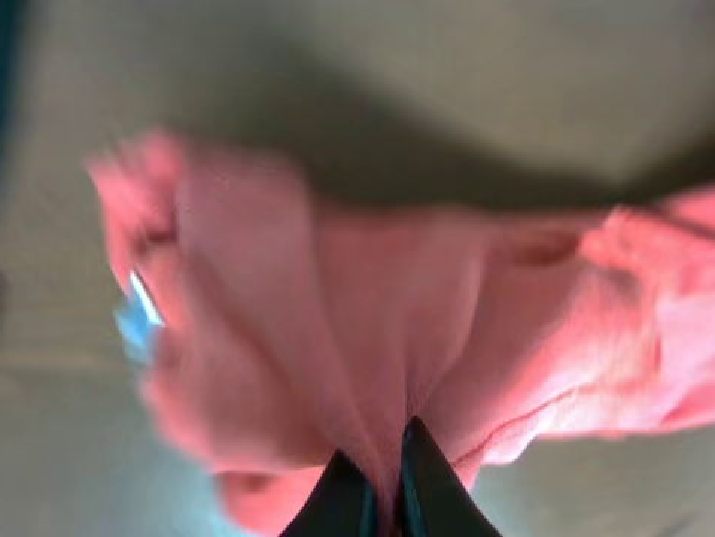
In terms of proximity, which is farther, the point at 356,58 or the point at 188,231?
the point at 356,58

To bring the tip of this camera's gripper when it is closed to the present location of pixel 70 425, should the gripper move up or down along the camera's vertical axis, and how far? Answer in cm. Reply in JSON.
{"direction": "down", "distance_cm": 5.8}

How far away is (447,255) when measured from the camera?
0.289m

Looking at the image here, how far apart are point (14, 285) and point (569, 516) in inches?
15.30

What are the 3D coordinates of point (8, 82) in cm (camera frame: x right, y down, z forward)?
(-20.9, -11.1, 30.2)

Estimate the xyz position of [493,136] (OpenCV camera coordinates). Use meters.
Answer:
(0.099, -0.096, 0.347)

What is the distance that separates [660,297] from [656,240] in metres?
0.038

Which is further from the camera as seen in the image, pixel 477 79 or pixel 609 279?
pixel 477 79

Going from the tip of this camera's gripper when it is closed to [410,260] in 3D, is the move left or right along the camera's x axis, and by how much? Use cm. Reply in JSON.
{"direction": "right", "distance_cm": 2.6}

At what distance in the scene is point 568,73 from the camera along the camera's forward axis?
36.0 centimetres

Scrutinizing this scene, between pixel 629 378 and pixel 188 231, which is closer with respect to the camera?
pixel 188 231

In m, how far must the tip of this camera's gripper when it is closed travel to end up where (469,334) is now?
0.192

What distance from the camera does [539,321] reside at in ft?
0.915

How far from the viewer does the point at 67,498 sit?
0.288 m

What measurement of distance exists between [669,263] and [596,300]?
0.071 m

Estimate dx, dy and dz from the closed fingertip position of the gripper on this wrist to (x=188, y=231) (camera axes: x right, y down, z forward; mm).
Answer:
(-97, -54, 175)

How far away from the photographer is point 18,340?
29.2cm

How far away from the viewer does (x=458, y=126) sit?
1.127 ft

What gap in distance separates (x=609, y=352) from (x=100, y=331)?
0.312 metres

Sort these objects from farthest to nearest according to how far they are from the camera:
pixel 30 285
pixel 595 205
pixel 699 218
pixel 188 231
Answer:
pixel 595 205
pixel 699 218
pixel 30 285
pixel 188 231

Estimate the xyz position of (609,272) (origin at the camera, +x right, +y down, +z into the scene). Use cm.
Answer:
(16.3, 0.2, 30.1)

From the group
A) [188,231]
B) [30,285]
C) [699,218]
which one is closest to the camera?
[188,231]

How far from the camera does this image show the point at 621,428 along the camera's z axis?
0.330 meters

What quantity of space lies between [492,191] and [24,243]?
0.984ft

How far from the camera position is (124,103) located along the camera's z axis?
312 mm

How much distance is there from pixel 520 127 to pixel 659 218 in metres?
0.116

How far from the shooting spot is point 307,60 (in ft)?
1.089
